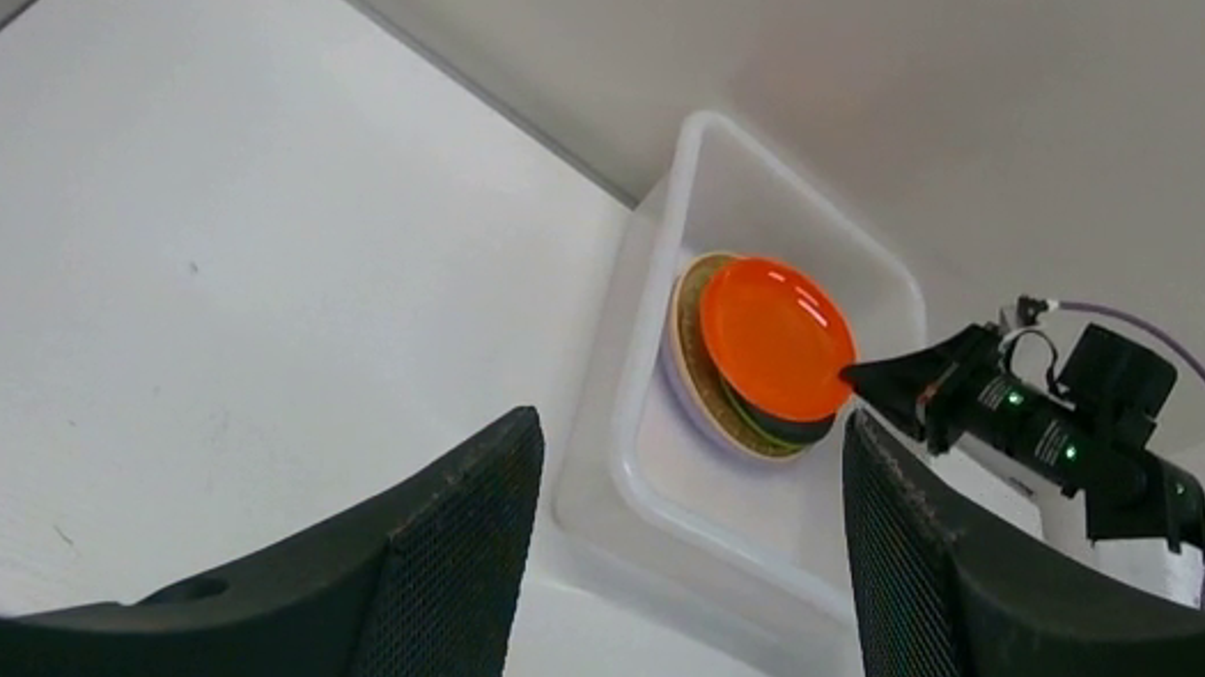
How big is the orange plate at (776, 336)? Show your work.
True size: about 16.3 cm
Edges: (714, 277), (840, 403)
Size in the image = sqrt((840 - 714)^2 + (403 - 277)^2) = 178 px
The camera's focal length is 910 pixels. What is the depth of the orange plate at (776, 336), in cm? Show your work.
Depth = focal length * true size / size in the image = 910 * 16.3 / 178 = 83.3 cm
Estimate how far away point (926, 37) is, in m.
0.70
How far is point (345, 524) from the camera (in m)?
0.10
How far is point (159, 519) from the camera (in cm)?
46.8
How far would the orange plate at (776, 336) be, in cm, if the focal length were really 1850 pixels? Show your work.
Depth = focal length * true size / size in the image = 1850 * 16.3 / 178 = 169.4 cm
